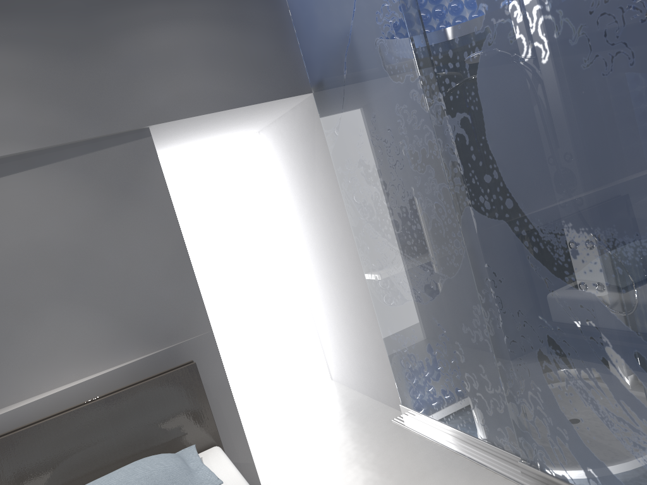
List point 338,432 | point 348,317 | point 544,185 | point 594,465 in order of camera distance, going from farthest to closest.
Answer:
1. point 348,317
2. point 338,432
3. point 594,465
4. point 544,185

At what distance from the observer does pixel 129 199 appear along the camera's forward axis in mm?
2807

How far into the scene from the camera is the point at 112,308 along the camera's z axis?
109 inches

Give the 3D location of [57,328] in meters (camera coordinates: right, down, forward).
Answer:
(-1.26, 0.41, 2.66)

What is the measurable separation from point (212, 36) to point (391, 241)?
56.9 inches

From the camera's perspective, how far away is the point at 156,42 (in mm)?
2858

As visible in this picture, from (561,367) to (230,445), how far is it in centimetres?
175

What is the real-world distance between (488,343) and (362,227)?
1016 mm

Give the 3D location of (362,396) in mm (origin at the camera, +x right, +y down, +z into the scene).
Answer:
(273, 1069, 3877)

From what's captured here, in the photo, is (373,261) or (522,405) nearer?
(522,405)

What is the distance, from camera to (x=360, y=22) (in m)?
2.58

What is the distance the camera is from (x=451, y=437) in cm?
296

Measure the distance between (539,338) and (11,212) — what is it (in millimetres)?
2364

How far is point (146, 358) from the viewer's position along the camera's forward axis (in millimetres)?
2778

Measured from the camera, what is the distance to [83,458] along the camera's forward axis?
248 centimetres

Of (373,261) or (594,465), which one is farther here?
(373,261)

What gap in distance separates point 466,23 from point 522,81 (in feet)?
1.04

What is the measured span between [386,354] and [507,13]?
2151 millimetres

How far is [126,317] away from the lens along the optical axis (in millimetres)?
2784

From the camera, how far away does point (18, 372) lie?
8.49 ft

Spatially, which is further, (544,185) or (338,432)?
(338,432)

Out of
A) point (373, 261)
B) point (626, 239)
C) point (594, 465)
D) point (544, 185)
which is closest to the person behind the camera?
point (626, 239)

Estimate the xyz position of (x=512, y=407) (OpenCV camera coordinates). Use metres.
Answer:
(0.80, 0.70, 2.38)
